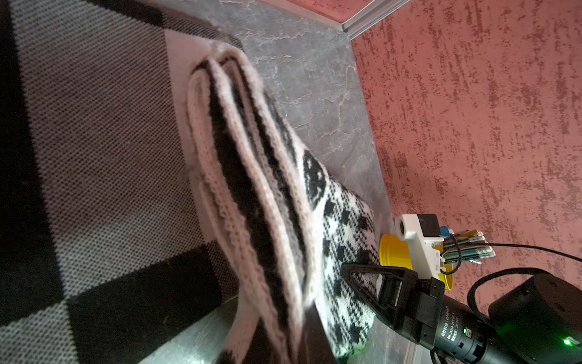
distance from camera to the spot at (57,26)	4.7 inches
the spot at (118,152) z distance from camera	5.3 inches
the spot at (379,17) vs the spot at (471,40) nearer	the spot at (471,40)
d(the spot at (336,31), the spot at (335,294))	18.2 inches
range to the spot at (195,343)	6.8 inches
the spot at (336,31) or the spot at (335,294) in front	the spot at (335,294)
